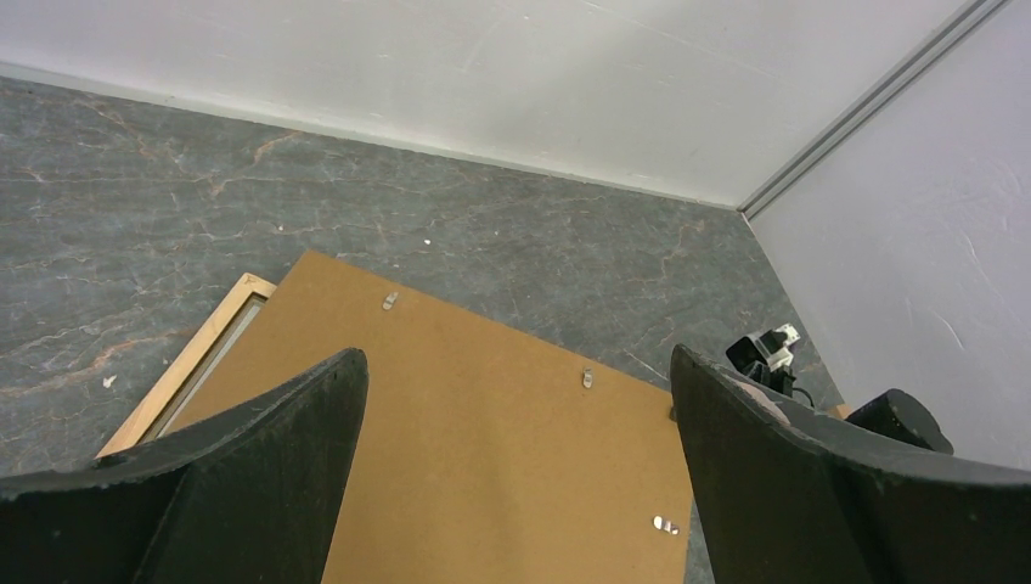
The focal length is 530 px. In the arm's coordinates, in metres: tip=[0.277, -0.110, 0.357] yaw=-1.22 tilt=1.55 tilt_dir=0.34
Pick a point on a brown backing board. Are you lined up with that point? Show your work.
Brown backing board: at (520, 469)
Where the gripper would land if lowered vertically: (330, 574)
Error right in the image ≈ 0.122 m
Error up in the image ≈ 0.072 m
Image right, in the arm's axes = (cos(yaw), sin(yaw)) = (cos(-1.22), sin(-1.22)) = (0.344, -0.939)
Image up, in the arm's axes = (-sin(yaw), cos(yaw)) = (0.939, 0.344)
Move = error right × image right + error up × image up = 0.122 × (0.344, -0.939) + 0.072 × (0.939, 0.344) = (0.110, -0.090) m
Target = tip + move = (0.277, -0.110) + (0.110, -0.090) = (0.387, -0.200) m
Length of the move = √(0.110² + (-0.090)²) = 0.142 m
Lined up (within 0.02 m)? 0.142 ≥ 0.02, so no
